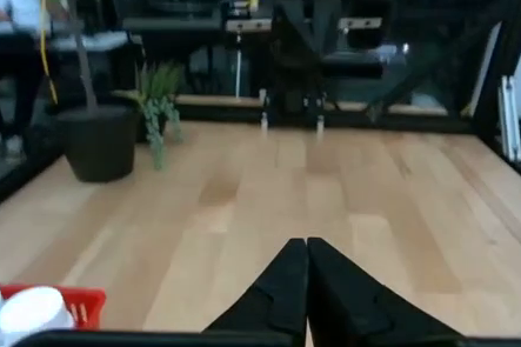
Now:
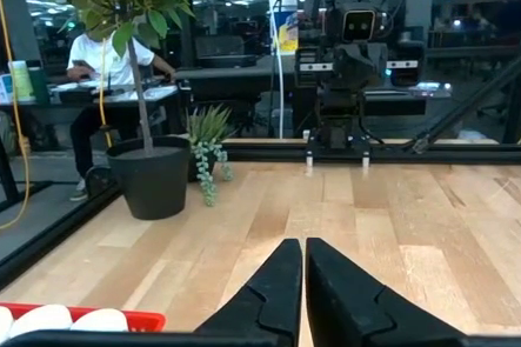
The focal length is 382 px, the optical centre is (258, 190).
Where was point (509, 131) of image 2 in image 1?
[458, 99]
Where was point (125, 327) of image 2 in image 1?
[62, 307]
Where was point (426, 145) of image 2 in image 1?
[379, 112]
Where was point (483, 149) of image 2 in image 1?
[433, 118]
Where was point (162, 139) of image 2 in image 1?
[108, 98]
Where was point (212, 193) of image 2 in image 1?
[162, 156]
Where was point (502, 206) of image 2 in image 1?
[445, 176]
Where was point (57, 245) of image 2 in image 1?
out of view
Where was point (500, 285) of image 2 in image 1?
[437, 254]
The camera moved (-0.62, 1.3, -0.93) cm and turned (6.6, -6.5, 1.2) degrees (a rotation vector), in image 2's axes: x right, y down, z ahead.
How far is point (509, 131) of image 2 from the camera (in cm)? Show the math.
Match in image 1: (458, 99)
Lens distortion: small
With the camera's turn undone = (458, 99) rotated by (-6.6, 6.5, -1.2) degrees = (510, 135)
Shift in y = 135 − 131 = 4 px, too small to triangulate
Estimated depth ≈ 70.4 cm
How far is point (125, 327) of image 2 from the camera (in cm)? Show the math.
Match in image 1: (62, 307)
Lens distortion: small
With the camera's turn undone = (62, 307) rotated by (-6.6, 6.5, -1.2) degrees = (110, 353)
Shift in y = 353 − 327 = 26 px
Pixels from centre = 353 − 190 = 163 px
Depth = (focal length × move down − pixels from centre × move ahead) / shift = (382 × 1.3 − 163 × (-0.93)) / 26 = (496.6 − (-151.59)) / 26 = 648.19 / 26 = 24.9 cm
